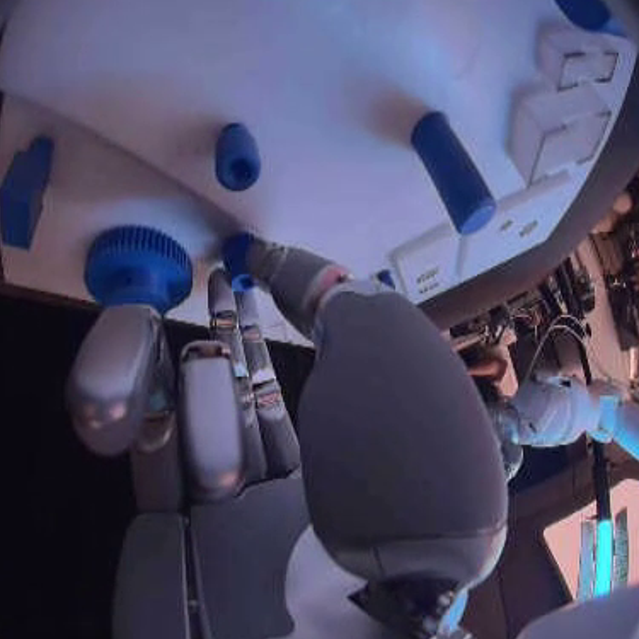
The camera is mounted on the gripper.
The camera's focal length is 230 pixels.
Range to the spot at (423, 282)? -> 22.9 centimetres
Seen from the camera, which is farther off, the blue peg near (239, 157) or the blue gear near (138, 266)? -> the blue gear
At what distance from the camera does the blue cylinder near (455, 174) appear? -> 6.6 centimetres
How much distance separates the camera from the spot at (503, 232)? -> 17.9 centimetres
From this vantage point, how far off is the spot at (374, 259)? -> 17.9 centimetres
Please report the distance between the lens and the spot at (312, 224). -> 11.8 centimetres
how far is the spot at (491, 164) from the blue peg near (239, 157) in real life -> 14.0 centimetres
